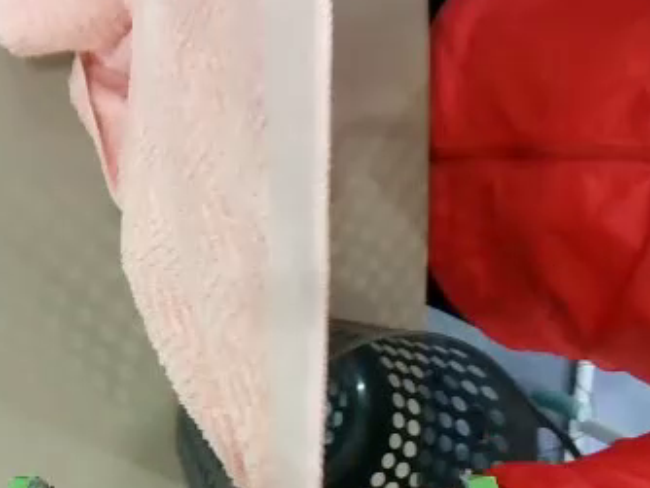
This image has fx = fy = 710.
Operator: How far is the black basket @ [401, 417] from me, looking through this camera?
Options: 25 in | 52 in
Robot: 25 in
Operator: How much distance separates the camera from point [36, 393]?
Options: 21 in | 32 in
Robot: 21 in
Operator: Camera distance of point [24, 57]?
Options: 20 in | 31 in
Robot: 20 in
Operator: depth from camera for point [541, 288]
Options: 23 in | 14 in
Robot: 23 in
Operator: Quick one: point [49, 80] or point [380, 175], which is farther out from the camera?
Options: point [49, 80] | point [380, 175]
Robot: point [380, 175]
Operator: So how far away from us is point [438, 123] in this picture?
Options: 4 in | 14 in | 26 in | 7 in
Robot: 26 in
